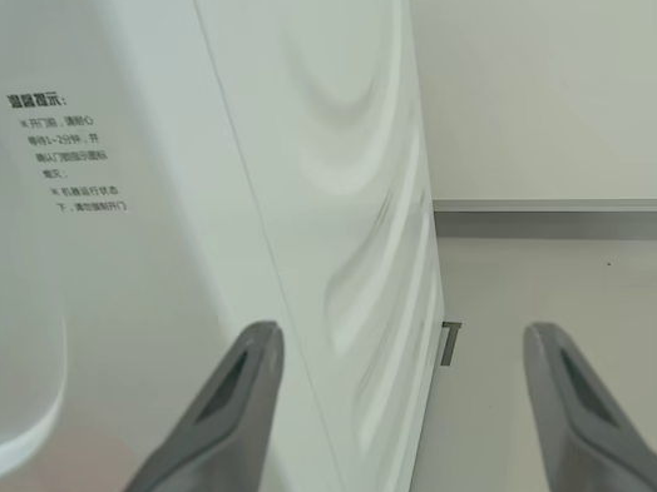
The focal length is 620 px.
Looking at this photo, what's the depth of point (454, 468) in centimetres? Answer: roughly 58.1 centimetres
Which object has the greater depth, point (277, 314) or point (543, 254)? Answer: point (543, 254)
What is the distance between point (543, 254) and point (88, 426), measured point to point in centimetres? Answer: roughly 69.9 centimetres
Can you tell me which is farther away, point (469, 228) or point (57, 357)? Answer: point (469, 228)
